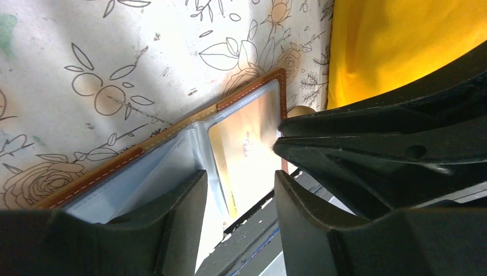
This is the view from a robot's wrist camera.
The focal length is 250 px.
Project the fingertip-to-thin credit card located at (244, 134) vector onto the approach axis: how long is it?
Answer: 2.7 cm
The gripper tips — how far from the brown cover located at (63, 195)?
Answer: 8.7 cm
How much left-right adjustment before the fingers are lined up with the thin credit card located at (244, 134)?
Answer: right 0.2 cm
